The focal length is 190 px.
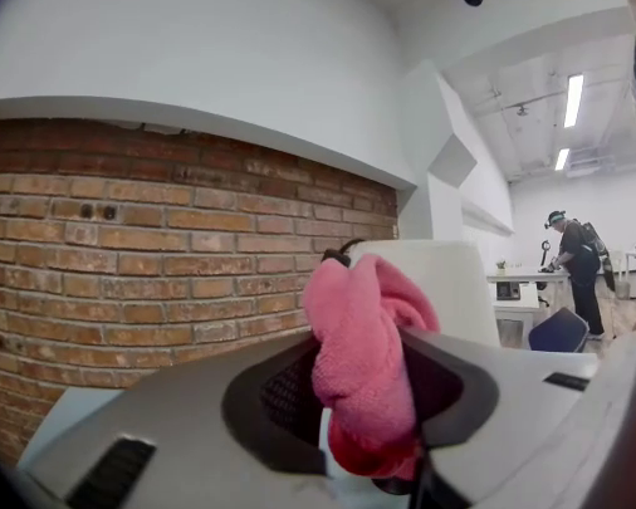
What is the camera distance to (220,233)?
493 millimetres

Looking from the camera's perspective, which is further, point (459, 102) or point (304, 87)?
point (459, 102)

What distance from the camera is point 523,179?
112.47 inches

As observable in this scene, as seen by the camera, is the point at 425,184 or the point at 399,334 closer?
the point at 399,334

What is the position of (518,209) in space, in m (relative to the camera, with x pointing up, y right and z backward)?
(1.049, 5.040, -3.094)

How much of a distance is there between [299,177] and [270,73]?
13.27 inches

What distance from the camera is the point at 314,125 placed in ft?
1.590

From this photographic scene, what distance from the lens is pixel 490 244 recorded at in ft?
6.423

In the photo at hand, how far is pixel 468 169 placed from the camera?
0.779 meters

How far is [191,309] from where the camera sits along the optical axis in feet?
1.487

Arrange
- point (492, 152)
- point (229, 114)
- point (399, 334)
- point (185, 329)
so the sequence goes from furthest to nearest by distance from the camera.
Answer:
point (492, 152)
point (185, 329)
point (229, 114)
point (399, 334)

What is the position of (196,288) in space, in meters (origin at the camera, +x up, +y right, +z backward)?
(-0.091, -0.313, -0.462)

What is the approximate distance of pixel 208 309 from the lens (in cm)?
47.4

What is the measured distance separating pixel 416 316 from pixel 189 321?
1.775 ft

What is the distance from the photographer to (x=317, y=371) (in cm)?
7.7

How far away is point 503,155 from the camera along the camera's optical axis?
7.817ft

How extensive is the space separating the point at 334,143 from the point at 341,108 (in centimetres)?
16.3

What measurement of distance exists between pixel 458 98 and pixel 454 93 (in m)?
0.053

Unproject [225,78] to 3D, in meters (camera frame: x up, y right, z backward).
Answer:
(0.429, -0.255, -0.348)

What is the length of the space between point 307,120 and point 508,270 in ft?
8.282

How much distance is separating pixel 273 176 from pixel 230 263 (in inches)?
11.33

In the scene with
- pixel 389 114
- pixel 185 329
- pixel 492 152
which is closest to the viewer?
pixel 185 329

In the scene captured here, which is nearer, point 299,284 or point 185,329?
point 185,329
